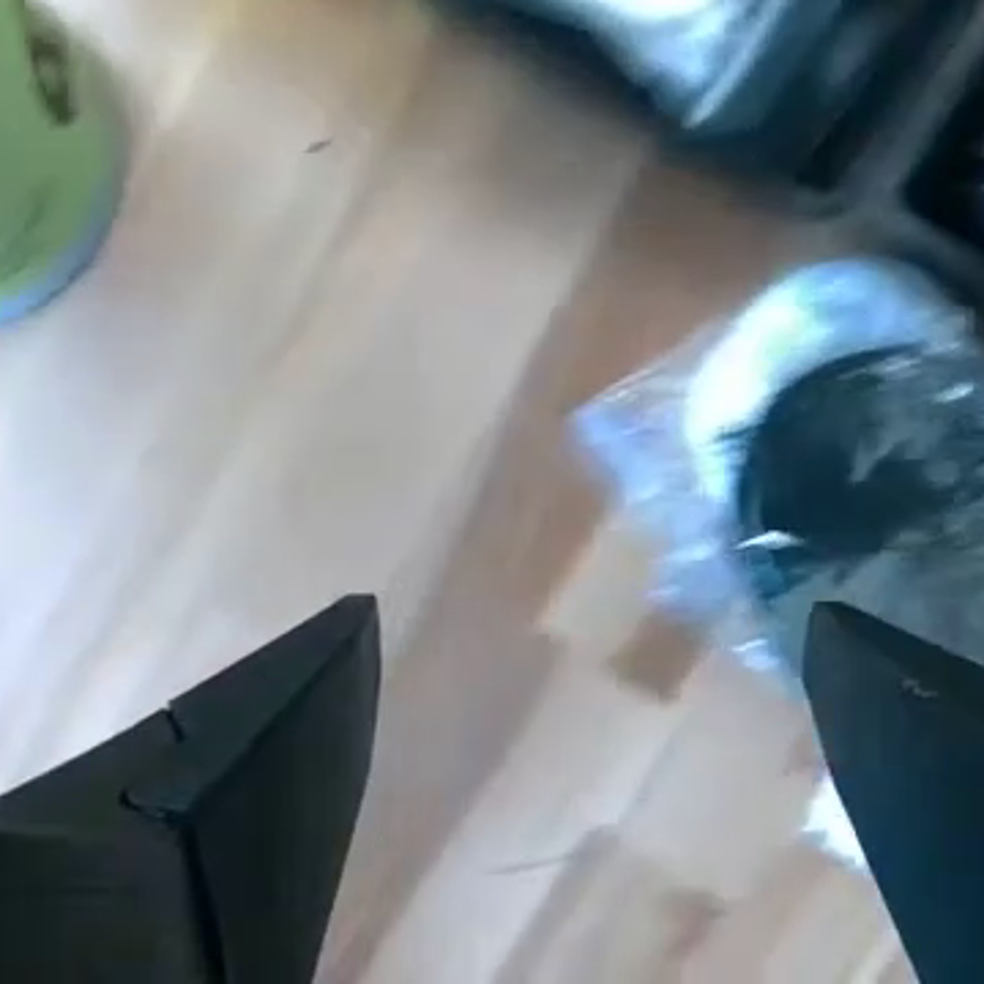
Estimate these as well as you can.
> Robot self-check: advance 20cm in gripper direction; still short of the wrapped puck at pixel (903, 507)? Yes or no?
no
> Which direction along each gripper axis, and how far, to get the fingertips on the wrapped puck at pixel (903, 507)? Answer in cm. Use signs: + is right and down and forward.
(+8.7, +2.1, +11.0)
